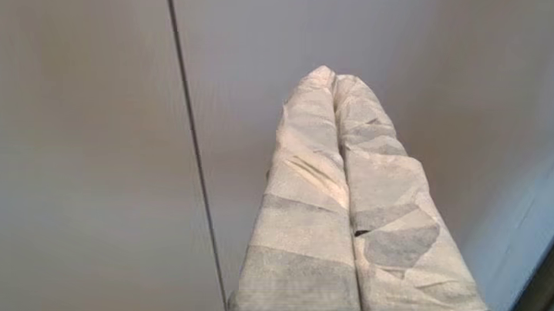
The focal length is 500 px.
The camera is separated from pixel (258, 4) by 42.6 cm.
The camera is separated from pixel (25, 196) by 60.2 cm.
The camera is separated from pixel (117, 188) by 60.3 cm.
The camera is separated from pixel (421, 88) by 52.1 cm.
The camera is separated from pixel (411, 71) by 50.0 cm.
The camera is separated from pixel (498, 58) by 49.6 cm.
